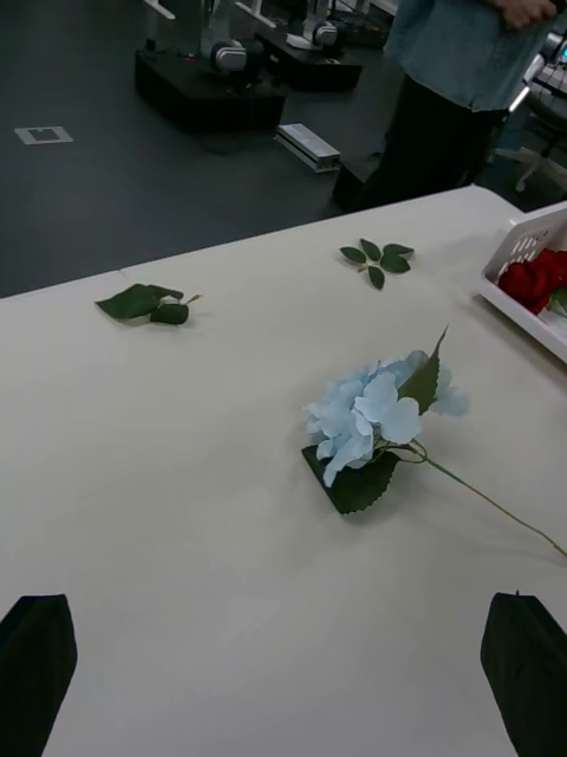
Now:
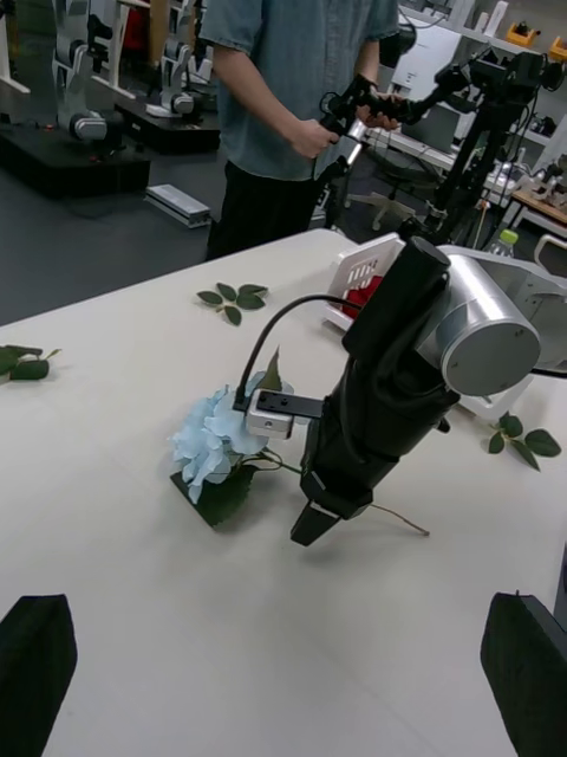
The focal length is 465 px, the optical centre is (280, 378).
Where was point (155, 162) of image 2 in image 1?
[289, 99]
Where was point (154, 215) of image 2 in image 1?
[282, 156]
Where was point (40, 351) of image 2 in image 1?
[181, 295]
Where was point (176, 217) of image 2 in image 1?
[305, 159]
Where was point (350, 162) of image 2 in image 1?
[511, 110]
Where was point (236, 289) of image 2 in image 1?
[381, 248]
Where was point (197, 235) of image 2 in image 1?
[324, 182]
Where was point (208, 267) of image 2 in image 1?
[352, 220]
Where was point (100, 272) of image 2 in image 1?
[224, 211]
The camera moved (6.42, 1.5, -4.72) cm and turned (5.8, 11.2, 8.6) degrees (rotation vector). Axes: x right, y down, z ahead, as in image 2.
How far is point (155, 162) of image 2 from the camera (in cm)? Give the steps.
Match in image 1: (289, 99)
Lens distortion: small
Corrected for the turn = (289, 99) rotated by (-5.8, -11.2, -8.6) degrees = (162, 162)
Shift in x = 162 − 155 = 7 px, too small to triangulate
Depth ≈ 335.2 cm
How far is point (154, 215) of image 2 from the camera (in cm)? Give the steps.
Match in image 1: (282, 156)
Lens distortion: small
Corrected for the turn = (282, 156) rotated by (-5.8, -11.2, -8.6) degrees = (163, 215)
Shift in x = 163 − 154 = 9 px, too small to triangulate
Depth ≈ 271.5 cm
